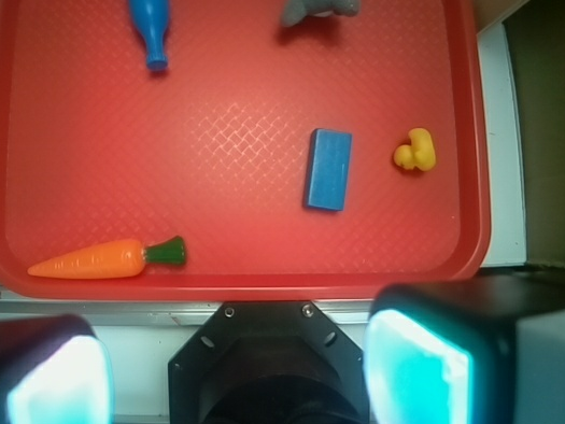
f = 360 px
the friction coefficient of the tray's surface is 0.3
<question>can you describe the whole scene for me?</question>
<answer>a red tray holds a few small things: an orange carrot with a green top, a blue block, a yellow duck, a blue bottle-shaped object and part of something grey at the top edge. the gripper is at the bottom of the view, with a dark body and bright cyan glare on both sides.</answer>
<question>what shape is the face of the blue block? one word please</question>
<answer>rectangular</answer>
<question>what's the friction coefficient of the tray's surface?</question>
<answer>the tray's surface has a friction coefficient of 0.3.</answer>
<question>How far is the point at x=335, y=89 from where the picture was taken? (Unit: cm) Return JSON.</question>
<answer>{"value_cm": 31.2}</answer>
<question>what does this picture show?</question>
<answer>it's a view from above of a red tray with a handful of small toy-like objects spread out on it, with part of a gripper in front.</answer>
